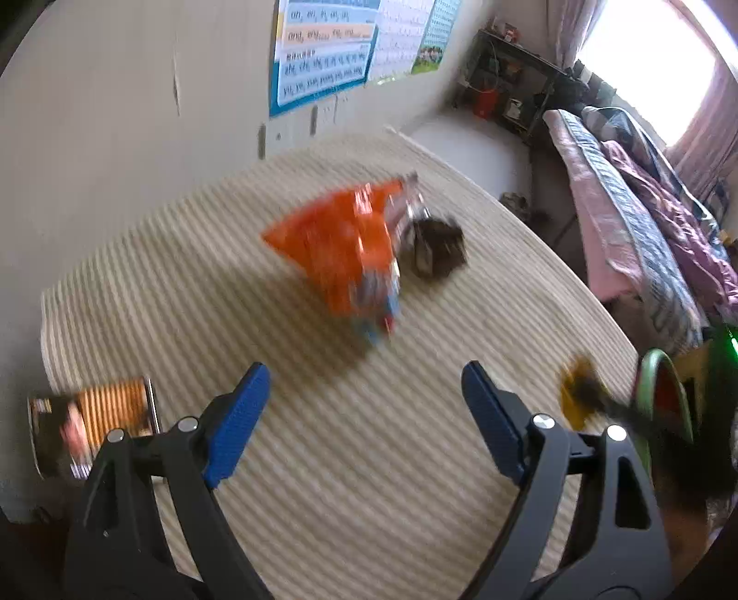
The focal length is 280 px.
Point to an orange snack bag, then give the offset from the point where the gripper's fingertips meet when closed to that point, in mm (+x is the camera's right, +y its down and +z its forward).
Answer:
[342,249], offset (-17, -62, 57)

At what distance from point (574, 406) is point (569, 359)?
8.5 cm

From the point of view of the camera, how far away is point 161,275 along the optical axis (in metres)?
0.200

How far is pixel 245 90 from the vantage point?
1.200ft

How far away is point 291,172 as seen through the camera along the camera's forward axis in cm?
29.6

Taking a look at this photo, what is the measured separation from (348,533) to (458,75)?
2.252 m

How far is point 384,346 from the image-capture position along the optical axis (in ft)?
0.694

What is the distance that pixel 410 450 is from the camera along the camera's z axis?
173mm

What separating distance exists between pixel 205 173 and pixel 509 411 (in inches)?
20.81

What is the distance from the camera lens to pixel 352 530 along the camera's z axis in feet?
0.444

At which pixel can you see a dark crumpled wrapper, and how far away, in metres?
[438,247], 0.242 metres

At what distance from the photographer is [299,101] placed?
50.8 cm

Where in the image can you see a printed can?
(92, 424)

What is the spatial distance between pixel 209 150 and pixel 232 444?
480mm

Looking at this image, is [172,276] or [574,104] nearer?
[172,276]

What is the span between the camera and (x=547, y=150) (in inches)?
60.80

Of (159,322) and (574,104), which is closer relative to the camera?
(159,322)

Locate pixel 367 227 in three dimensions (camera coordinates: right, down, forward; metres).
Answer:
(0.000, -0.042, 0.190)

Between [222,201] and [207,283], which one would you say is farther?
[222,201]

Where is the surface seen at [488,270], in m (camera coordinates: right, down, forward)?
(0.126, -0.020, 0.277)
